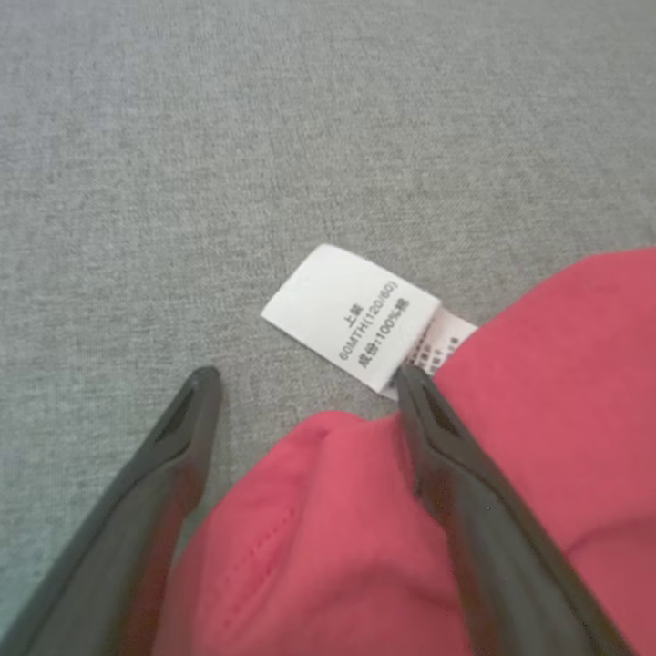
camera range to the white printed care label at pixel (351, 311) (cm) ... 10.5
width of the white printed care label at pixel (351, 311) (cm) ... 2.6
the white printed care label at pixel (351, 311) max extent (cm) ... 4.1
